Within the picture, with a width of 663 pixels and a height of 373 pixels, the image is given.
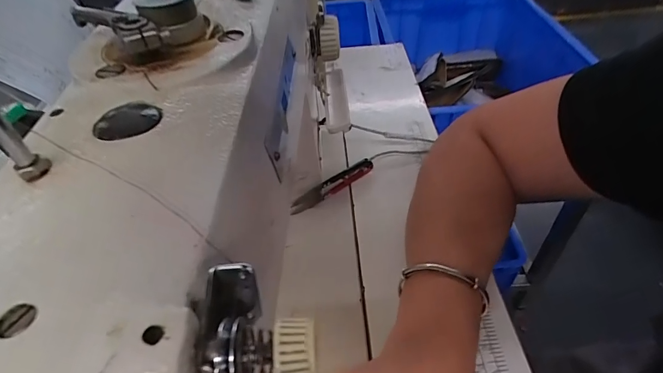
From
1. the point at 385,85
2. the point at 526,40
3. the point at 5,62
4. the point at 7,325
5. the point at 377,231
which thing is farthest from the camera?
the point at 526,40

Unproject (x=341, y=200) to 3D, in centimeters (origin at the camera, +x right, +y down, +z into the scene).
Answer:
(1.0, 1.5, 41.3)

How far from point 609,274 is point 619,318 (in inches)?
4.81

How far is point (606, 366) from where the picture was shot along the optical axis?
1.339 feet

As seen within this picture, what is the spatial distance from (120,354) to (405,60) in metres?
0.595

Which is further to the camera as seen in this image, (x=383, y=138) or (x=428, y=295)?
(x=383, y=138)

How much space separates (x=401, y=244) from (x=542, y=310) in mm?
926

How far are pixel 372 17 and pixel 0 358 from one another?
999mm

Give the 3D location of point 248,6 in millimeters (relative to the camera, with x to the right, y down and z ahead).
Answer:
(-46, -99, 217)

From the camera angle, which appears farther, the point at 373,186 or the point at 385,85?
the point at 385,85

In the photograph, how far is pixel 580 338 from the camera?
1.072 m

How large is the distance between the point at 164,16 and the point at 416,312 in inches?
8.82

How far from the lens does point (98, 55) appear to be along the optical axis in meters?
0.165

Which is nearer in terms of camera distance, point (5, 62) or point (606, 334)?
point (5, 62)

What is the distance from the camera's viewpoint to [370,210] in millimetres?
402

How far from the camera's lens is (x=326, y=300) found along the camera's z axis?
326 millimetres

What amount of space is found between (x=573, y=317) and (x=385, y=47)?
0.942m

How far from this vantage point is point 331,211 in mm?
404

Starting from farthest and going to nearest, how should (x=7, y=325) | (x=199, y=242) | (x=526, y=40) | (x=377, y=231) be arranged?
1. (x=526, y=40)
2. (x=377, y=231)
3. (x=199, y=242)
4. (x=7, y=325)

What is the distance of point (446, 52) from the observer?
978mm

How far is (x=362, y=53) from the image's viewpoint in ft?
1.951

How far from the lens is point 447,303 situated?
258mm

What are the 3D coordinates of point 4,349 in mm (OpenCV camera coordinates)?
(-64, 32, 77)
